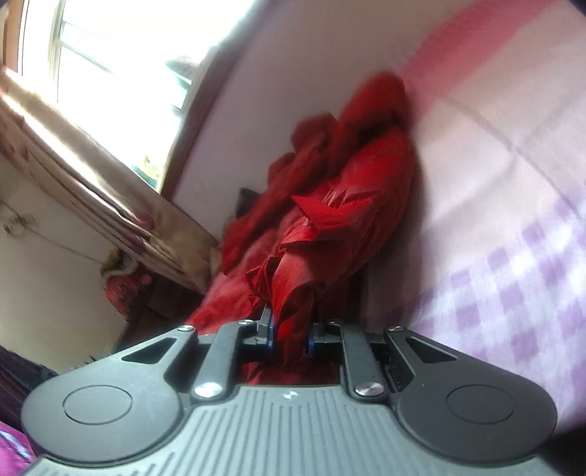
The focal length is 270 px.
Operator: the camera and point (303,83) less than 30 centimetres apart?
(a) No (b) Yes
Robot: (a) No
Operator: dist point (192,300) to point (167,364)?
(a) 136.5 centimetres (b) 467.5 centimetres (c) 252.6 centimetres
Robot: (a) 136.5 centimetres
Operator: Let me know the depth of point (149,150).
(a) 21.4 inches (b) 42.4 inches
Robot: (b) 42.4 inches
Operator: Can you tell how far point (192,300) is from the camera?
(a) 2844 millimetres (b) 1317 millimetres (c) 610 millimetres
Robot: (b) 1317 millimetres
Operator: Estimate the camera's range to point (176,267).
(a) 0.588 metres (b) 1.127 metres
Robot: (b) 1.127 metres
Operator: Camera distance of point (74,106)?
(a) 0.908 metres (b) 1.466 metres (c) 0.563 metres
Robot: (a) 0.908 metres
